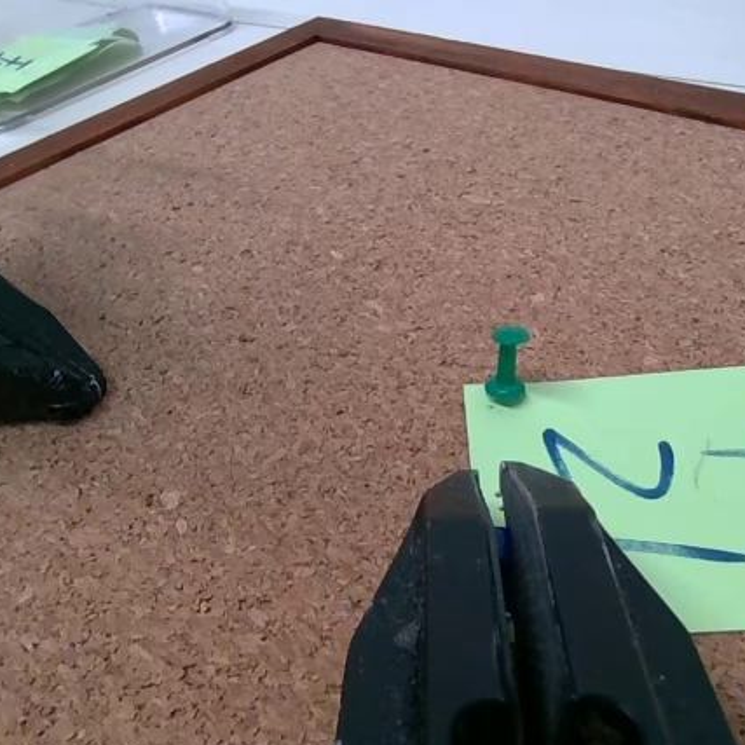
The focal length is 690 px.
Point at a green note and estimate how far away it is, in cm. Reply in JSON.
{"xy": [733, 487], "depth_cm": 11.1}
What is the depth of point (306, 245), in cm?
17.6
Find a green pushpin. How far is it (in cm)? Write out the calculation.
Pixel: (505, 369)
Endpoints: (503, 405), (512, 325)
Apparent size = sqrt((512 - 503)**2 + (405 - 325)**2) = 81 px
Physical size ~ 1.5 cm
Distance = focal length * physical size / apparent size = 690 * 1.5 / 81 = 12.8 cm
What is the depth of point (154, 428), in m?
0.14
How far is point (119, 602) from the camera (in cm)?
10.9
